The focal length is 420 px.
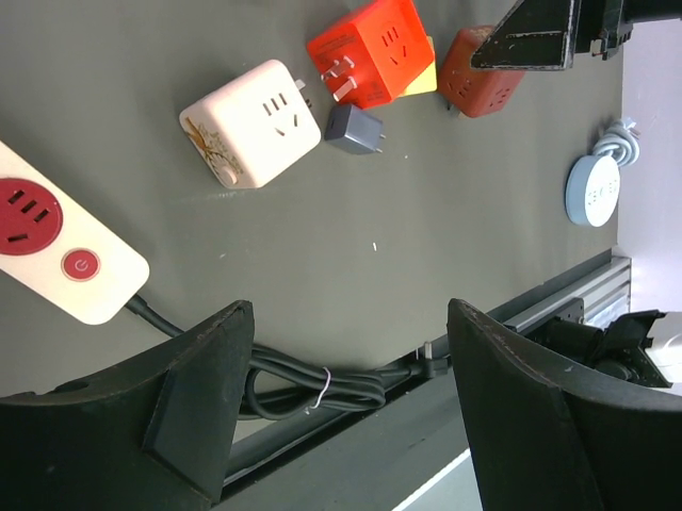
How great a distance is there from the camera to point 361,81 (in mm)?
300

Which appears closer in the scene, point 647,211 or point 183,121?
point 183,121

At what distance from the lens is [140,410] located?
2.80 inches

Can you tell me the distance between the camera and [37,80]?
8.59 inches

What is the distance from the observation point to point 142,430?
0.072 meters

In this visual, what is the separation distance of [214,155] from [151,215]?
0.181 ft

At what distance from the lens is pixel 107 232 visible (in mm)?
221

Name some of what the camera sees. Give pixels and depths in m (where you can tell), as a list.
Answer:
- bundled black cord (321,384)
- red socket (23,217): 0.198 m

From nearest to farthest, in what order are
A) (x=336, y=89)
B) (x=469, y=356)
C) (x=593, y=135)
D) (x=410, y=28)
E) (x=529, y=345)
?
(x=529, y=345) → (x=469, y=356) → (x=410, y=28) → (x=336, y=89) → (x=593, y=135)

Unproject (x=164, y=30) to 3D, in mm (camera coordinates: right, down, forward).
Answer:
(-111, -138, 252)

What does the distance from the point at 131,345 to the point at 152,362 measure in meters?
0.198

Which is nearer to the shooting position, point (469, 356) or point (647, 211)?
point (469, 356)

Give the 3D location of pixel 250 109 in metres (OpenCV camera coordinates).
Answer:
(-0.054, -0.083, 0.234)

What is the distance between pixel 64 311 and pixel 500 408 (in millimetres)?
243

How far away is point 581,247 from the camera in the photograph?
2.112ft

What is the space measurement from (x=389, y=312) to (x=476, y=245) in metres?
0.146

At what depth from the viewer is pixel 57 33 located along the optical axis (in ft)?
0.724

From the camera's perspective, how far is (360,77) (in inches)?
11.74
